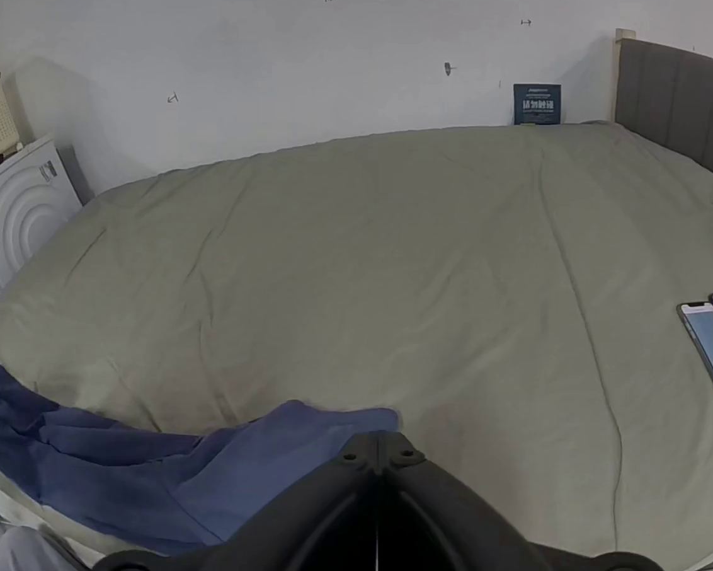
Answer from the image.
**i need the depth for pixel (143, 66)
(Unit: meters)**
I'd estimate 1.017 meters.

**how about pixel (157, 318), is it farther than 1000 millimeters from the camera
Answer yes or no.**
No

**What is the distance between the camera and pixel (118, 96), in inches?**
Pixel (118, 96) sits about 42.8 inches away.

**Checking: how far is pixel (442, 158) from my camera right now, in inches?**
Close to 31.3 inches.

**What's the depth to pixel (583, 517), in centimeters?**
That's 22.0 centimeters.

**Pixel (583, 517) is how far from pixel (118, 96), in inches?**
Looks like 67.4 inches.

